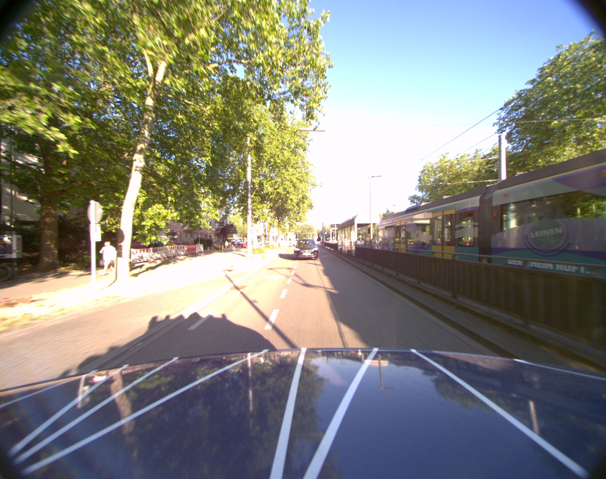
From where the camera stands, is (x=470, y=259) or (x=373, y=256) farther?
(x=373, y=256)

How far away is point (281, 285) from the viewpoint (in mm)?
7894

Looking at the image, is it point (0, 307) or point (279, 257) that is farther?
point (279, 257)

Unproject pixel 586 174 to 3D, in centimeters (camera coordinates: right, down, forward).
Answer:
(574, -137, 433)

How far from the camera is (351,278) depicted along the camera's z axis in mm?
8763

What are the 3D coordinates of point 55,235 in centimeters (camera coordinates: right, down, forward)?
(-1321, -33, 1132)

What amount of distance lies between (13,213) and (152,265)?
27.4 feet

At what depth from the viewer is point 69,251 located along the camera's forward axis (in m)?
12.0

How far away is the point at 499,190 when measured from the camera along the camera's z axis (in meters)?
6.43

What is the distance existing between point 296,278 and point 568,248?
25.4ft

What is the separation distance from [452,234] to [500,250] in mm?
2132

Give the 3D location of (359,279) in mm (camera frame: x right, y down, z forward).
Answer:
(2250, 1511, 8577)

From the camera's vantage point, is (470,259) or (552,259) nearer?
(552,259)

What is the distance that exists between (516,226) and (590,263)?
5.78 feet

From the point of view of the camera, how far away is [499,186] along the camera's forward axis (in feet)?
21.3

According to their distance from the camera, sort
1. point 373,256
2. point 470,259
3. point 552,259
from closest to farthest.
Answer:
point 552,259 < point 470,259 < point 373,256

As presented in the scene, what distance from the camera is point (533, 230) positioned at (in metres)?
5.25

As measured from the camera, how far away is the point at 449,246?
8.49 meters

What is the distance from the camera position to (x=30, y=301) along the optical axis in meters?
5.91

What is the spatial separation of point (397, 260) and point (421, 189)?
46984 millimetres

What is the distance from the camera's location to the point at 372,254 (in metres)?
9.91

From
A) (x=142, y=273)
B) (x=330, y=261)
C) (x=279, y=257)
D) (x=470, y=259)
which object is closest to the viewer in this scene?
(x=470, y=259)

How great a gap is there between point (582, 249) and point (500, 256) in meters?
1.89
